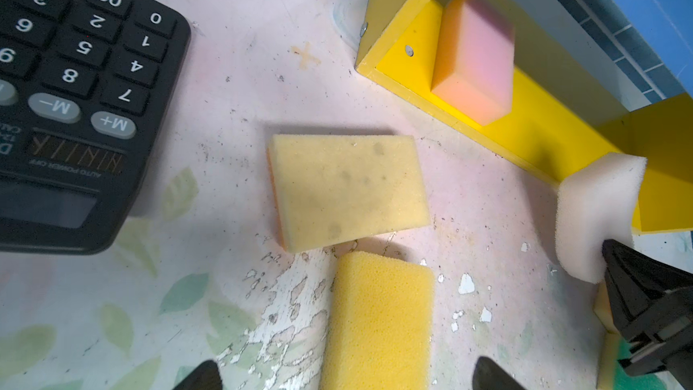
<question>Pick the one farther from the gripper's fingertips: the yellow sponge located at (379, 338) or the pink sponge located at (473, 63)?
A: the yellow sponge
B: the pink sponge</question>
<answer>B</answer>
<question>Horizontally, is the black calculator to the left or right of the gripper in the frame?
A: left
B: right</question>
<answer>A</answer>
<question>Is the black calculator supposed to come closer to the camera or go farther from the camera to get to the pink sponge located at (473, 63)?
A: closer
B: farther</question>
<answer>B</answer>
